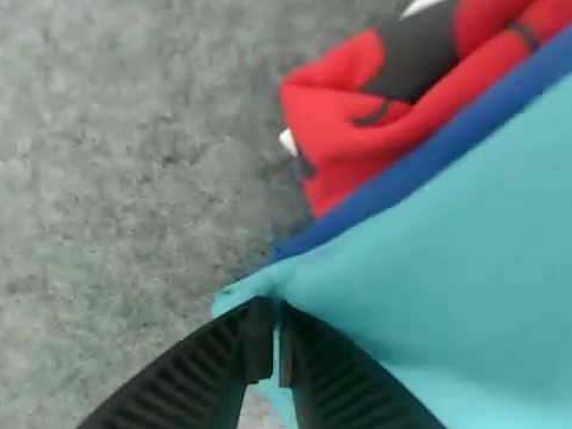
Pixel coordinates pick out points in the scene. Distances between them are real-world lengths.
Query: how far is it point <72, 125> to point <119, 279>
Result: 41 mm.
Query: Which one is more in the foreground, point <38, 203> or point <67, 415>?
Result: Point <38, 203>.
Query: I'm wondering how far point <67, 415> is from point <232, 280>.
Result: 66 mm.
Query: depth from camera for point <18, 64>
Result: 122 mm.
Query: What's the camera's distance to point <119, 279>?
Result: 143 mm.
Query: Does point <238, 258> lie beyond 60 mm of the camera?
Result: Yes.
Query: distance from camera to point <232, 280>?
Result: 143 mm.
